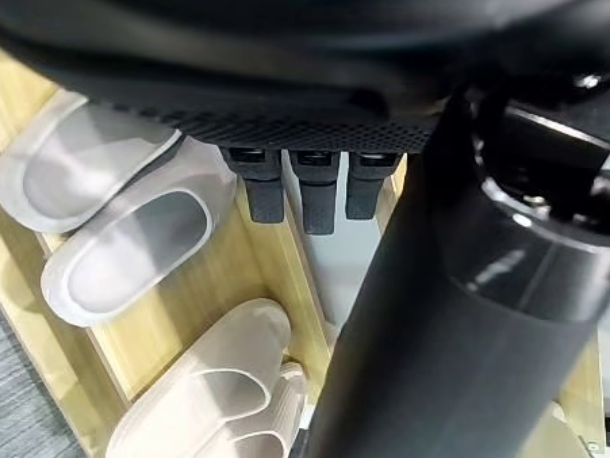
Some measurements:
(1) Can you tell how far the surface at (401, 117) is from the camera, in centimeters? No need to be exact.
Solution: 6 cm.
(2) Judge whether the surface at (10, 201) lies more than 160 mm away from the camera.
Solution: Yes.
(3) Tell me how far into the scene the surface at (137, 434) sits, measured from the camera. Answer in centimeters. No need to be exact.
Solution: 42 cm.
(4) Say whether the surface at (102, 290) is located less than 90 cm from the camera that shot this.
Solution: Yes.
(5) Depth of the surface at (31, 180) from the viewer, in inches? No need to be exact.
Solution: 14 in.
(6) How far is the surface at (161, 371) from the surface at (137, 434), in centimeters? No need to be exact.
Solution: 6 cm.
